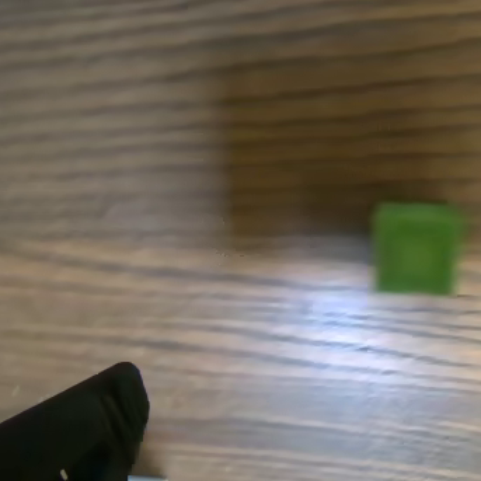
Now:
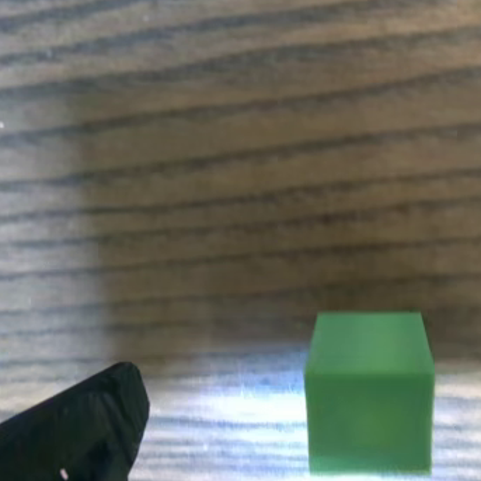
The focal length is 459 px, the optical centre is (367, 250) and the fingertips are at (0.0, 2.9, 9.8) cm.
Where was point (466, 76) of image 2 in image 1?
out of view
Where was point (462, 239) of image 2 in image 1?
[479, 153]
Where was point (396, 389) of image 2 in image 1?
[435, 231]
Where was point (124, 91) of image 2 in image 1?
[265, 45]
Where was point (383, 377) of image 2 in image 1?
[428, 222]
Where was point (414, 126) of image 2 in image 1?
[454, 74]
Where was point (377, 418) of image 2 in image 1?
[422, 253]
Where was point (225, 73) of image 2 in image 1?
[331, 36]
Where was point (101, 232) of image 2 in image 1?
[236, 141]
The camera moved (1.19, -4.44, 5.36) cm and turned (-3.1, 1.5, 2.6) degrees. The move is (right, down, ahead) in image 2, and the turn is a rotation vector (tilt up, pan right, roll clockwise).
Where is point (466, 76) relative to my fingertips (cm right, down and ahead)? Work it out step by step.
In image 1: out of view, so can't triangulate
Estimated depth ≈ 10.5 cm
Right of the camera = (x - centre x) * depth / focal length = (466 - 367) * 10.5 / 459 = 2.3 cm
Down from the camera = (y - centre y) * depth / focal length = (76 - 250) * 10.5 / 459 = -4.0 cm
From the fingertips = (right, down, depth) - fingertips = (2.3, -4.0, 10.5) - (0.0, 2.9, 9.8) = (2.3, -6.9, 0.7) cm
Between the fingers? no
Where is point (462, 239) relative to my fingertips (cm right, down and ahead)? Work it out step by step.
In image 1: (479, 153)
Lens distortion: small
Without the rotation = (479, 153) rotated by (3.1, -1.5, -2.6) degrees = (463, 123)
Parallax in y = 123 - 239 = -116 px
Pixels from centre = 123 - 250 = -127 px
Depth = (focal length * move down - pixels from centre * move ahead) / parallax = (459 * (-4.44) - (-127) * 5.36) / (-116) = (-2037.96 - (-680.72)) / (-116) = -1357.24 / (-116) = 11.7 cm
Right of the camera = (x - centre x) * depth / focal length = (462 - 367) * 11.7 / 459 = 2.4 cm
Down from the camera = (y - centre y) * depth / focal length = (239 - 250) * 11.7 / 459 = -0.3 cm
From the fingertips = (right, down, depth) - fingertips = (2.4, -0.3, 11.7) - (0.0, 2.9, 9.8) = (2.4, -3.2, 1.9) cm
Between the fingers? no
